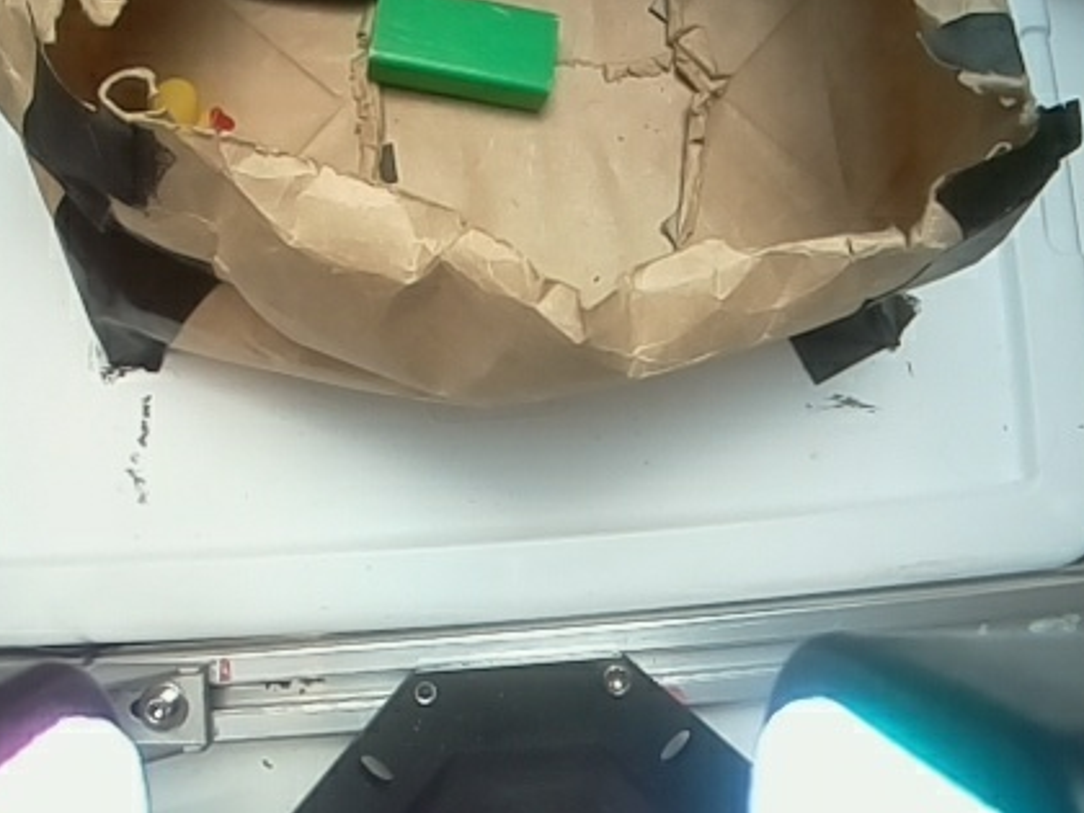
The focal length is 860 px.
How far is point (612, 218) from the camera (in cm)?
31.7
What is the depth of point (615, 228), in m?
0.316
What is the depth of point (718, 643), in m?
0.341
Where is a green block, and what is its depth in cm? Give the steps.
Location: (463, 45)
Edges: (369, 30), (557, 67)
Size in the image = √((557 − 369)² + (67 − 30)²) = 192 px
True size ≈ 7.1 cm
Depth = focal length × true size / size in the image = 860 × 7.1 / 192 = 31.8 cm
